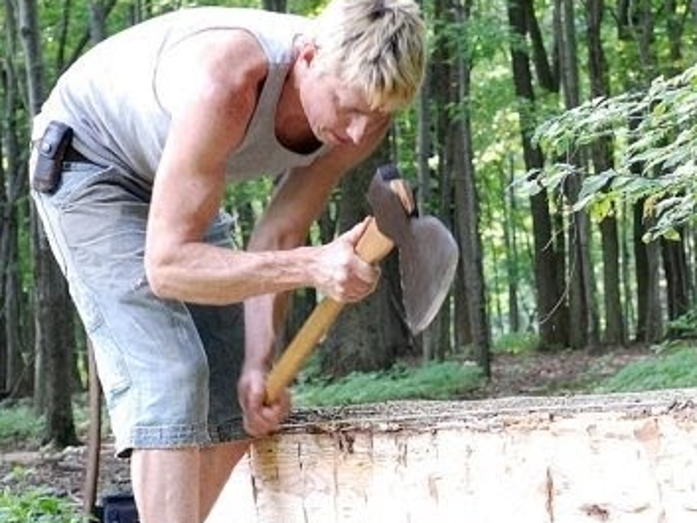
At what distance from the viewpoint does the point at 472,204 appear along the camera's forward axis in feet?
49.3

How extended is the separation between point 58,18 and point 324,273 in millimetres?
16864

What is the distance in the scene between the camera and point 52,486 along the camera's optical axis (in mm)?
8288

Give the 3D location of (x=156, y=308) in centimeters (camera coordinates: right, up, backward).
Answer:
(-48, -12, -345)

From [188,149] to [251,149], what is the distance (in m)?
0.42

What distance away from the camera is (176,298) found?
3273mm

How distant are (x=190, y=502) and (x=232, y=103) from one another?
3.31 feet

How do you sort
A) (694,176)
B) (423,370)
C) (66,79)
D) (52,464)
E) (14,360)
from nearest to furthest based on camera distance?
(66,79) → (694,176) → (52,464) → (423,370) → (14,360)

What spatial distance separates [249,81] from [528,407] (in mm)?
1020

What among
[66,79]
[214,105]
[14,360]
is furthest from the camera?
[14,360]

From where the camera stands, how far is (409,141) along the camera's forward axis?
23.3 m

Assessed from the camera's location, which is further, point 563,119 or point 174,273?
point 563,119

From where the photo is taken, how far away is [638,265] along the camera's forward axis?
2236cm

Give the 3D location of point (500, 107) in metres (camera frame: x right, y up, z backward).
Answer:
(2.34, 2.36, -21.19)

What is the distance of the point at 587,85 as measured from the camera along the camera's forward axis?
76.2 ft

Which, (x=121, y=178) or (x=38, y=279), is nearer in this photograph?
(x=121, y=178)

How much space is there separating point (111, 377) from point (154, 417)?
189mm

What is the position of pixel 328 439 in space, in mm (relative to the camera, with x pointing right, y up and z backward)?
(-51, -456, -3532)

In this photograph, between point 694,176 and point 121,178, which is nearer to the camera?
point 121,178

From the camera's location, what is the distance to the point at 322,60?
3.22 m

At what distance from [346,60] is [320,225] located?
1836cm

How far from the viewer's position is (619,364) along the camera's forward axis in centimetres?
1551

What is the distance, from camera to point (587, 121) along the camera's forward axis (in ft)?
16.1
